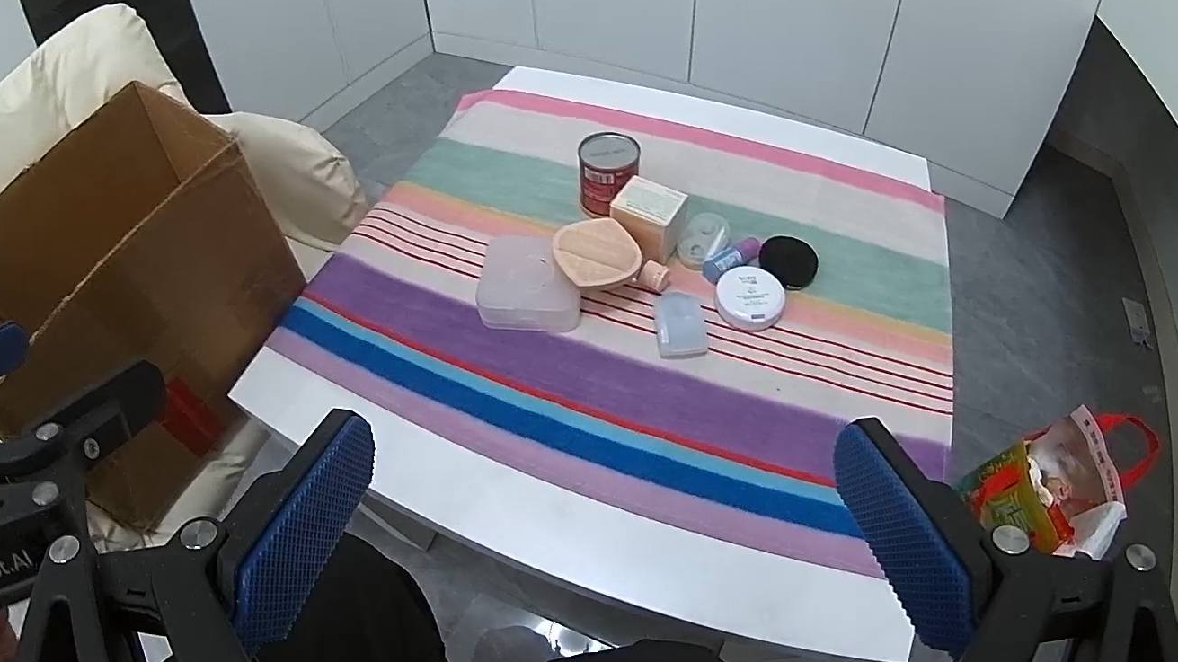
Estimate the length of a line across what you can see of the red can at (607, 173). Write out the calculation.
Actual size ≈ 5.0 cm
Endpoints: (580, 175), (637, 172)
Size in pixels = √((637 - 580)² + (175 - 172)²) = 57 px
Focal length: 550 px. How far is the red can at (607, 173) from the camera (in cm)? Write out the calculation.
Distance = focal length · actual size / size in pixels = 550 · 5.0 / 57 = 48.2 cm
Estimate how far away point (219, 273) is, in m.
0.357
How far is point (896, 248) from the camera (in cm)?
48.3
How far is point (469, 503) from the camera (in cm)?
33.6
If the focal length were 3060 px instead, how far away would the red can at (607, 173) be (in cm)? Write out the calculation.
Distance = focal length · actual size / size in pixels = 3060 · 5.0 / 57 = 268.4 cm
